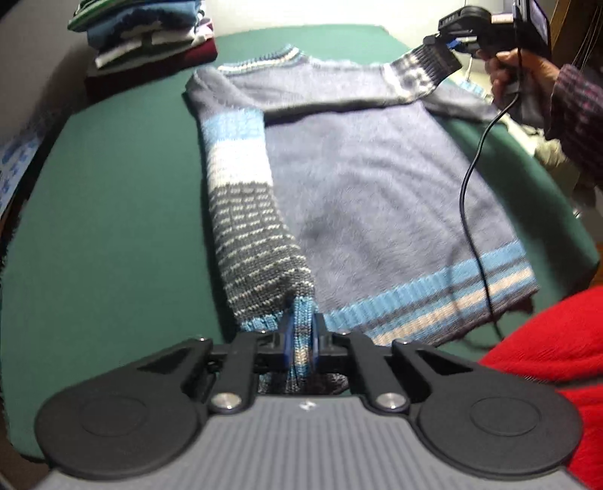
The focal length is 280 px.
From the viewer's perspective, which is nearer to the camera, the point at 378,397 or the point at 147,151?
the point at 378,397

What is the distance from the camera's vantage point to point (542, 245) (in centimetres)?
25.9

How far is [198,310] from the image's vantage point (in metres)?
0.20

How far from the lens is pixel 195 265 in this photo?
223 millimetres

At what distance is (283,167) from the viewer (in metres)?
0.27

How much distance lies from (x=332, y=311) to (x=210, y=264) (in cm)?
10.7

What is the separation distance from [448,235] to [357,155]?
12.5cm

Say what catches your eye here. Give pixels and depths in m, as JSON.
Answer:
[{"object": "table", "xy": [112, 225], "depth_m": 0.240}]

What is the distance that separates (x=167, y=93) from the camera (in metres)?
0.38

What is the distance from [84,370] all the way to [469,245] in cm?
36.8

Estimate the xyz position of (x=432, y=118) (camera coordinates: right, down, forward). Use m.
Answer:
(0.187, -0.202, 0.363)

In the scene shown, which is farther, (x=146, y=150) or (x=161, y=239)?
(x=146, y=150)

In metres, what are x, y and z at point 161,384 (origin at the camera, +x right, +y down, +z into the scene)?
(-0.039, 0.035, 0.061)

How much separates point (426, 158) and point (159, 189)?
30.0 cm

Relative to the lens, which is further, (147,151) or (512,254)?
(147,151)

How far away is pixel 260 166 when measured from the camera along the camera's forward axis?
0.754 feet

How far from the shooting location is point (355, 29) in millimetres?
583

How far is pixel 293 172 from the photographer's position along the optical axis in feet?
0.88
